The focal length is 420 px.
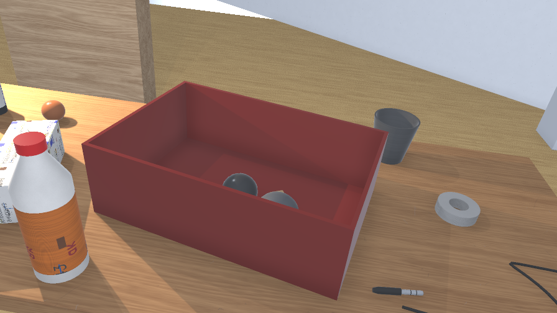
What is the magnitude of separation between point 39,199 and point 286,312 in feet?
1.018

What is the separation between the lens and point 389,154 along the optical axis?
2.658 feet

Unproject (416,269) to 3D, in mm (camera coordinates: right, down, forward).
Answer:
(195, 160, 596)

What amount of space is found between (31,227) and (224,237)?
0.224 m

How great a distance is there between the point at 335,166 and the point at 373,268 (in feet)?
0.690

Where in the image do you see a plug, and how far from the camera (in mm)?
[395,291], 548 mm

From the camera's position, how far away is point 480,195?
765 millimetres

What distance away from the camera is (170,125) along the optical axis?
765 mm

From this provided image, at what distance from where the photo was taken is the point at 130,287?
1.724 feet

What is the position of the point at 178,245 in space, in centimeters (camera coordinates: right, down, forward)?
(-14.1, 12.6, 59.3)

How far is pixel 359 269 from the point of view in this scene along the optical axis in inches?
23.04

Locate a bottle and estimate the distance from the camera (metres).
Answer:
[47,211], 0.464 metres

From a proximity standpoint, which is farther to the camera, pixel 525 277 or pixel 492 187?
pixel 492 187

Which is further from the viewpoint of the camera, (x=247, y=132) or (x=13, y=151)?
(x=247, y=132)

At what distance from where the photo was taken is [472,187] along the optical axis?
785 mm

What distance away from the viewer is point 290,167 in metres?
0.779

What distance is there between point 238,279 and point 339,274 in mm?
133

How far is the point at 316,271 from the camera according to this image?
526mm

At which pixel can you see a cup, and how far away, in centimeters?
[396, 135], 77.9 centimeters
